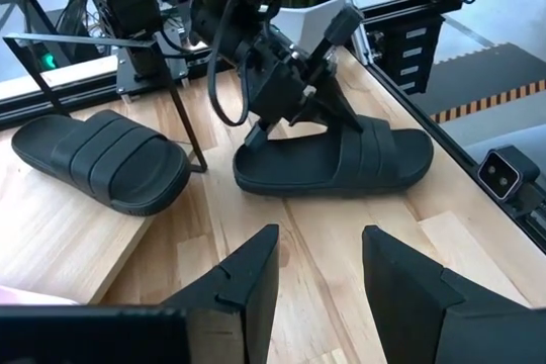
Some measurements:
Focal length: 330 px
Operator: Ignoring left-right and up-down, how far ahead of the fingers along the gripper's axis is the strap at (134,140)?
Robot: 26.3 cm
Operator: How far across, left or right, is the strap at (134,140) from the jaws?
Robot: 19.0 cm left
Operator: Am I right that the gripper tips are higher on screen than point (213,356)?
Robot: yes
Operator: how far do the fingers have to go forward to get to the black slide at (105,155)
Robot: 24.0 cm
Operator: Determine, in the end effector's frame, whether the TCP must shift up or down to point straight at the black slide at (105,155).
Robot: down
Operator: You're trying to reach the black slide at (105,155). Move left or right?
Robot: left
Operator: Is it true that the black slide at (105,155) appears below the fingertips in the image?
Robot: no
